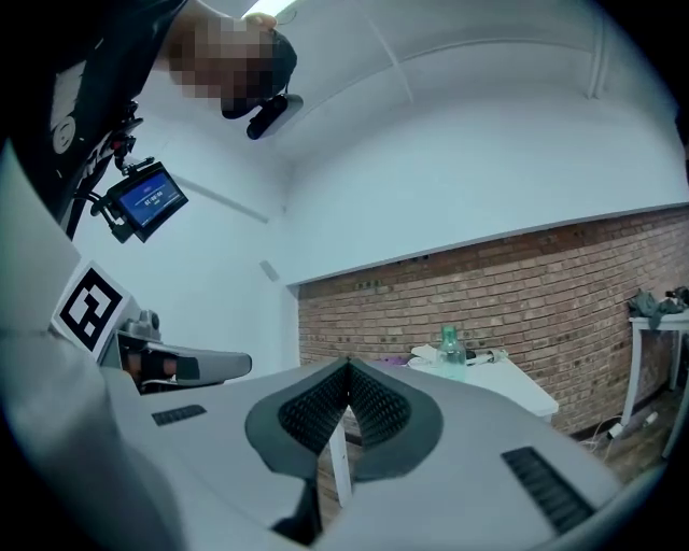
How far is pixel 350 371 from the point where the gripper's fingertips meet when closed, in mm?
14

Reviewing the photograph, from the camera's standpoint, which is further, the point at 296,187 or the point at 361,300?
the point at 296,187

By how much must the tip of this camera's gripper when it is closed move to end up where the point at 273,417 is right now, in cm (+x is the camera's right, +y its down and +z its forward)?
(-2.0, -0.2, -6.0)

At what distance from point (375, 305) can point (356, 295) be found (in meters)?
0.176

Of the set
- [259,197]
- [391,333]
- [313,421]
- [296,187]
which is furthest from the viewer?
[296,187]

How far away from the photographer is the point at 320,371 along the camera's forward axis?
0.280 feet

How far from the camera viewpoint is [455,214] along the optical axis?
0.826 meters

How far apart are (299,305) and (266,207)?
1141 mm

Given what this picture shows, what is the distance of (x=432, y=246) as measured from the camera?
88.6 centimetres

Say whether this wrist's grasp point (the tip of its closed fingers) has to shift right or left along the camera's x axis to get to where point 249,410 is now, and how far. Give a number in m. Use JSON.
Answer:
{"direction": "left", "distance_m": 0.032}

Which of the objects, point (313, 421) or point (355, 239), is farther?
point (355, 239)

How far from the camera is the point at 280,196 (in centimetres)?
176.3

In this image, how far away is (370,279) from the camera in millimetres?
1239

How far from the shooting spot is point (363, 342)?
1.173 meters

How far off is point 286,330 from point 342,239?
101.5 cm

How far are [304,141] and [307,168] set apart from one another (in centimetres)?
35.4

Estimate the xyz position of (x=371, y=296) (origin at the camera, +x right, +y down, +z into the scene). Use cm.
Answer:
(18.2, 12.7, 120.8)

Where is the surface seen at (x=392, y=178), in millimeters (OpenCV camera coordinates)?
(343, -785, 1104)

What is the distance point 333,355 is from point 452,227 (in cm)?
129.4

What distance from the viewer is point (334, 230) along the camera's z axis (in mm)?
1327

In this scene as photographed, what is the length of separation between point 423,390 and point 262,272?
170.1cm

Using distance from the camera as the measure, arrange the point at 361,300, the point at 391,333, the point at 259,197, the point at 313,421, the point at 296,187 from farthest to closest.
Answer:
the point at 296,187
the point at 259,197
the point at 361,300
the point at 391,333
the point at 313,421

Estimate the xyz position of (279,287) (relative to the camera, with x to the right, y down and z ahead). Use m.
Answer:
(-0.685, 0.082, 1.541)

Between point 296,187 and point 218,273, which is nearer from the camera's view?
point 218,273

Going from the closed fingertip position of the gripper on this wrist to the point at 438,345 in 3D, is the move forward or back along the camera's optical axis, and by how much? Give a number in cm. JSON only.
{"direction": "forward", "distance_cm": 78.2}

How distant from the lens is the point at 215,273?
1.131 meters

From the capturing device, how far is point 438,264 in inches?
38.60
